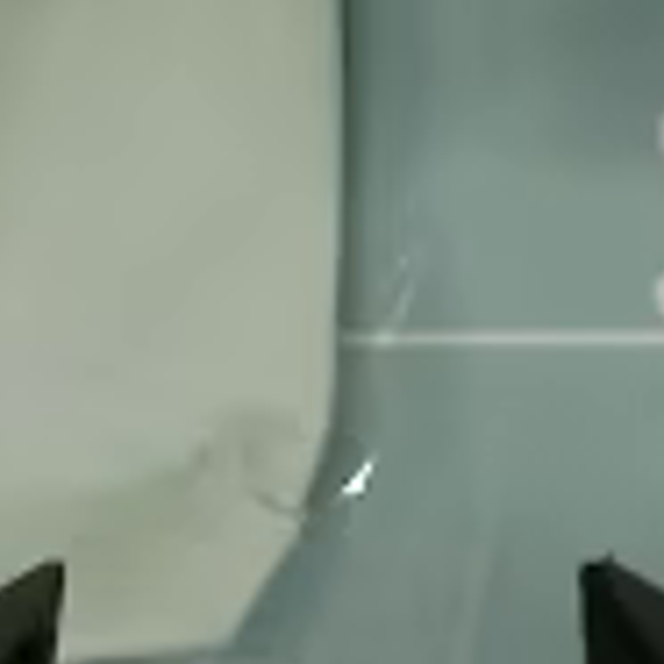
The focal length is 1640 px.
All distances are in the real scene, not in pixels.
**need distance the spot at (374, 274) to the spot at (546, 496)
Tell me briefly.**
Roughly 0.041m.

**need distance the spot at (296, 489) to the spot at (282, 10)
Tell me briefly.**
Roughly 0.083m.

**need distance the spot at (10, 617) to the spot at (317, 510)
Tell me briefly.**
Roughly 0.093m.

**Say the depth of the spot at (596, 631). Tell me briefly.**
Looks like 0.191m.

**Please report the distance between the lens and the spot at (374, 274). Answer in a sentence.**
It's about 0.229m away.

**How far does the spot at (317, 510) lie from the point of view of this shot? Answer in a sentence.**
It's 0.262m away.

